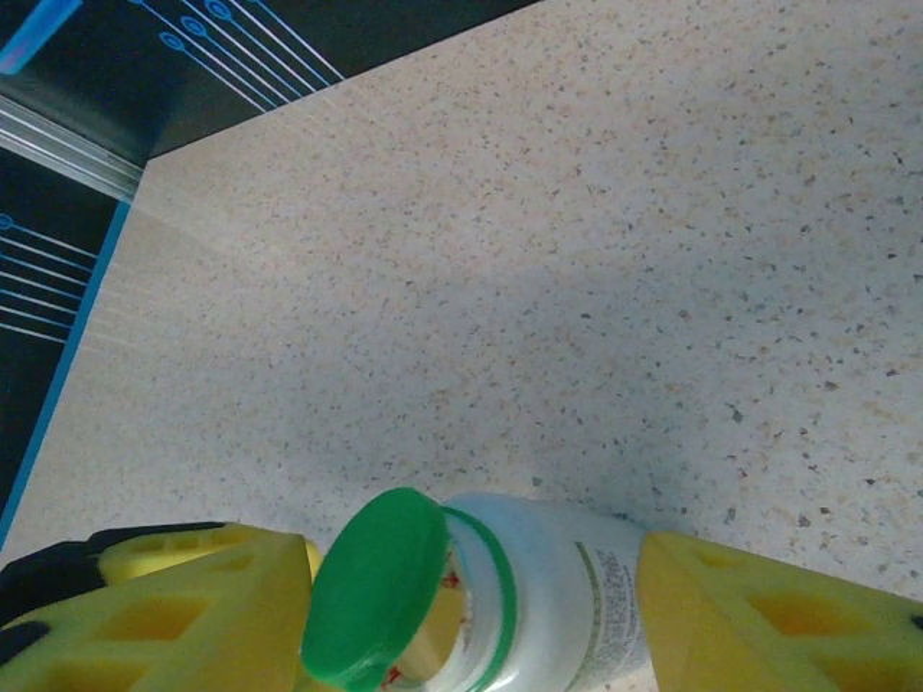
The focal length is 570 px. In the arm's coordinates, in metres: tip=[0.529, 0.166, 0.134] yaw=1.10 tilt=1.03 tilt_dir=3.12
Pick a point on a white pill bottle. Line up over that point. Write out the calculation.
White pill bottle: pixel (563, 591)
Spot straight below the gripper: (583, 572)
Offset right in the image ≈ -0.004 m
Offset up in the image ≈ -0.004 m
Image right, in the arm's axes = (cos(yaw), sin(yaw)) = (cos(1.10), sin(1.10)) = (0.454, 0.891)
Image up, in the arm's axes = (-sin(yaw), cos(yaw)) = (-0.891, 0.454)
Move = offset right × image right + offset up × image up = -0.004 × (0.454, 0.891) + (-0.004) × (-0.891, 0.454) = (0.002, -0.005) m
Goal = tip + move = (0.529, 0.166) + (0.002, -0.005) = (0.531, 0.161) m
Distance to move = √(0.002² + (-0.005)²) = 0.005 m
Already lined up (within 0.02 m)? 0.005 < 0.02, so yes
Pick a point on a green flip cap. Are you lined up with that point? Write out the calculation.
Green flip cap: pixel (378, 591)
Spot straight below the gripper: (583, 572)
Offset right in the image ≈ -0.020 m
Offset up in the image ≈ -0.005 m
Image right, in the arm's axes = (cos(yaw), sin(yaw)) = (cos(1.10), sin(1.10)) = (0.454, 0.891)
Image up, in the arm's axes = (-sin(yaw), cos(yaw)) = (-0.891, 0.454)
Move = offset right × image right + offset up × image up = -0.020 × (0.454, 0.891) + (-0.005) × (-0.891, 0.454) = (-0.005, -0.020) m
Goal = tip + move = (0.529, 0.166) + (-0.005, -0.020) = (0.524, 0.146) m
Distance to move = √((-0.005)² + (-0.020)²) = 0.021 m
Lined up (within 0.02 m)? 0.021 ≥ 0.02, so no
